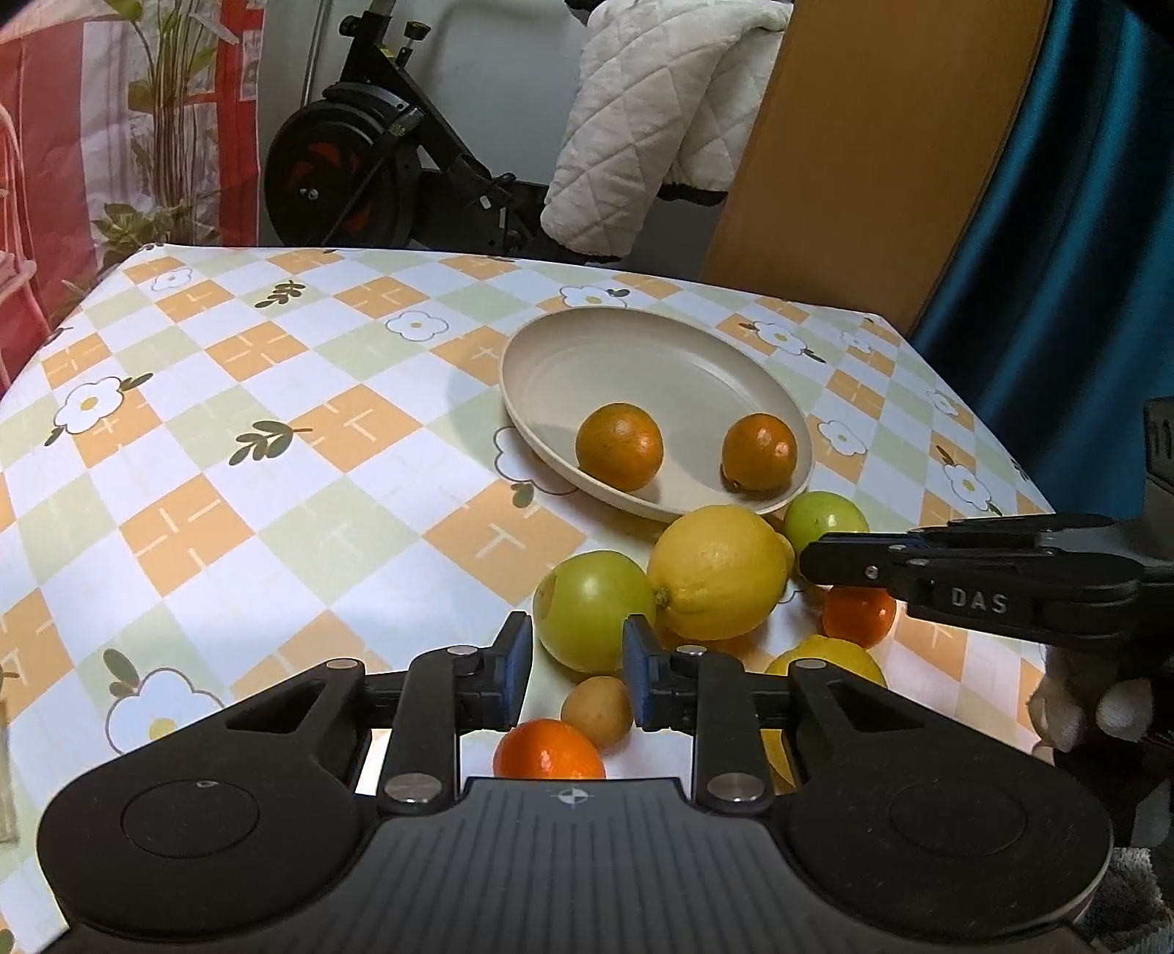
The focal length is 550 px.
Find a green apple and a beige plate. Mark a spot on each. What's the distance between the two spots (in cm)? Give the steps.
Green apple: pixel (585, 601), depth ≈ 19.3 cm
Beige plate: pixel (569, 362), depth ≈ 35.1 cm
Offset in the image plane ≈ 12.5 cm
Depth offset = 35.1 − 19.3 = 15.8 cm
Straight-line distance = √(offset in the image plane² + depth offset²) = √(12.5² + 15.8²) = 20.1 cm
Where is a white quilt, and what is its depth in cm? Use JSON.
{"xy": [674, 78], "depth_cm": 61.7}
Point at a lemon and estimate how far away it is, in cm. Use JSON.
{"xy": [719, 568], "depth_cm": 20.9}
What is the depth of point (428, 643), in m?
0.212
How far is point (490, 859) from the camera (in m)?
0.049
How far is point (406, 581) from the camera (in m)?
0.229
